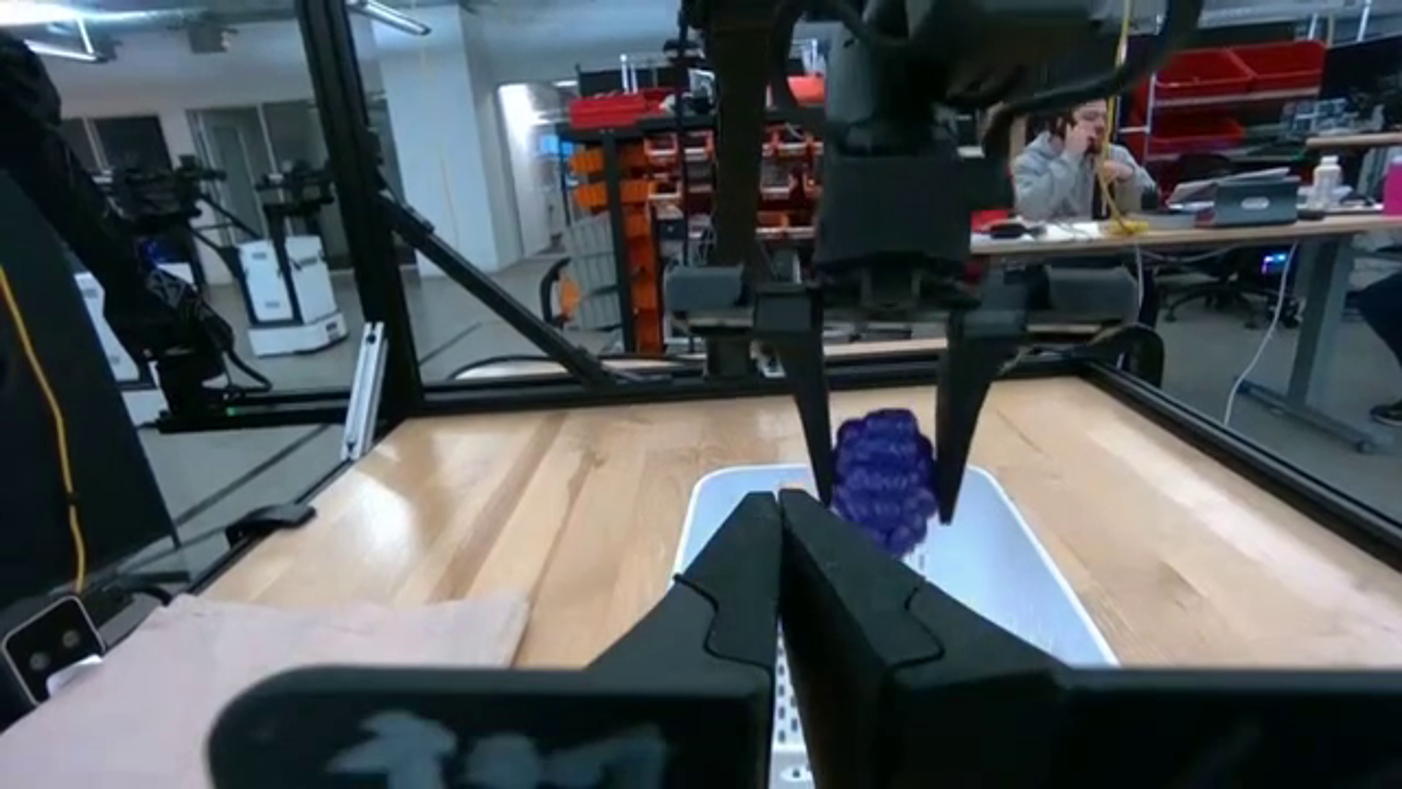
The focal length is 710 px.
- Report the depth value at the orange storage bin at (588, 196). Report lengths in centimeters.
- approx. 278.1 centimeters
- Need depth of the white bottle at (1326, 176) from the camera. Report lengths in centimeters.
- approx. 233.1 centimeters
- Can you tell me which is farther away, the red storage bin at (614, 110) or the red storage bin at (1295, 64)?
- the red storage bin at (1295, 64)
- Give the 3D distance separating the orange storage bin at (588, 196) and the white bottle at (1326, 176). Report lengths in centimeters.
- approx. 256.3 centimeters
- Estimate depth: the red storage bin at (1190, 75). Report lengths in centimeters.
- approx. 371.8 centimeters
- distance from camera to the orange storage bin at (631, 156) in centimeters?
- approx. 261.7 centimeters
